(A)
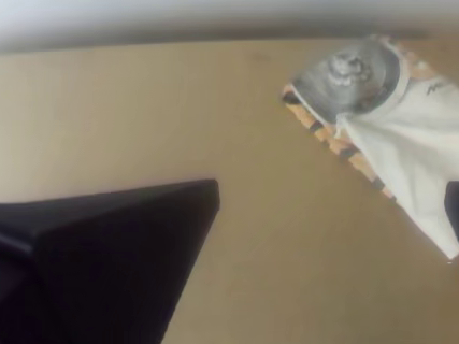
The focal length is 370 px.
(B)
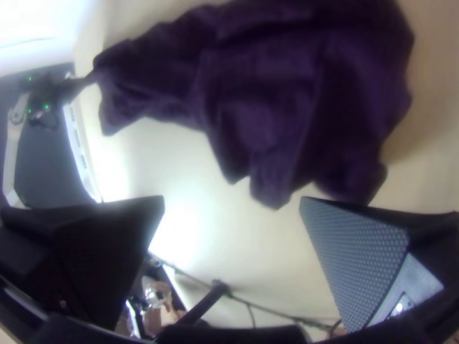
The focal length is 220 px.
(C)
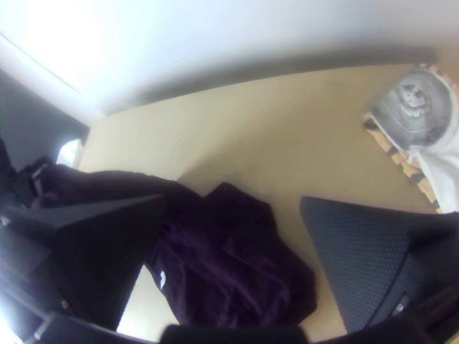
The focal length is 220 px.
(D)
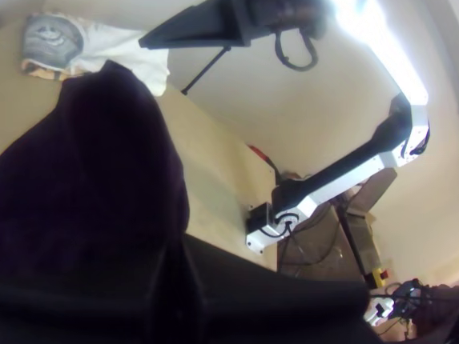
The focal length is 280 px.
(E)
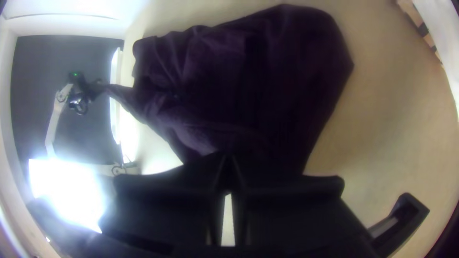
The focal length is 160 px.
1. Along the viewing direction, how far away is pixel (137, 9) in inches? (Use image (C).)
About 17.7 in
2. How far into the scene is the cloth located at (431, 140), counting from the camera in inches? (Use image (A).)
About 13.8 in
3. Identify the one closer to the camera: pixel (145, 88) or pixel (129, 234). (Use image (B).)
Pixel (129, 234)
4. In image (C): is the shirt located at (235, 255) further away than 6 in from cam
Yes
